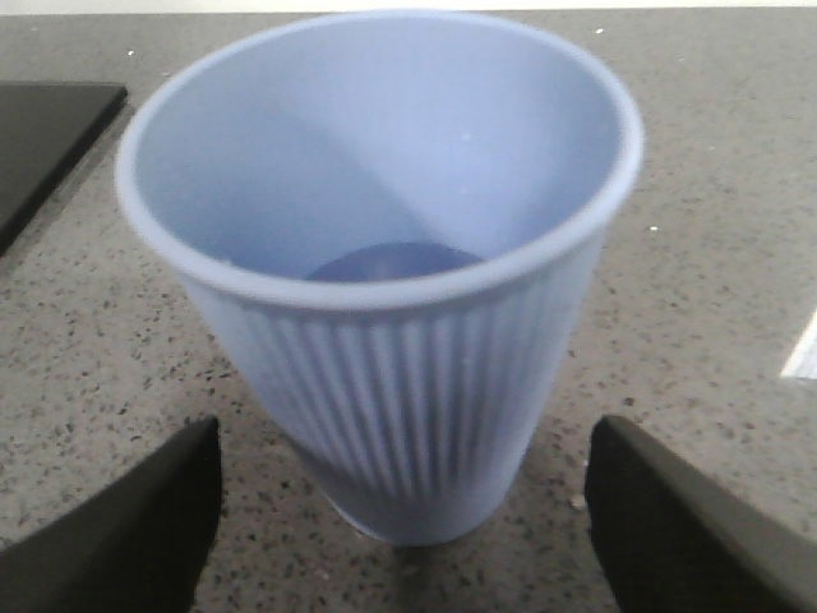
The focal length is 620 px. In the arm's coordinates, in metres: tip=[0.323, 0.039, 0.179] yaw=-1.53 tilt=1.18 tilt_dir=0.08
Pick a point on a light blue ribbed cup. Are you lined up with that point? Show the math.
Light blue ribbed cup: at (324, 139)
Spot straight below the gripper: (416, 463)
Error right in the picture ≈ -0.015 m
Error up in the picture ≈ 0.065 m
Picture right, in the arm's axes = (cos(yaw), sin(yaw)) = (cos(-1.53), sin(-1.53)) = (0.041, -0.999)
Picture up, in the arm's axes = (-sin(yaw), cos(yaw)) = (0.999, 0.041)
Move = error right · picture right + error up · picture up = -0.015 · (0.041, -0.999) + 0.065 · (0.999, 0.041) = (0.064, 0.018) m
New position = tip + move = (0.323, 0.039) + (0.064, 0.018) = (0.387, 0.057) m
Distance to move = √(0.064² + 0.018²) = 0.066 m
Lined up (within 0.02 m)? 0.066 ≥ 0.02, so no
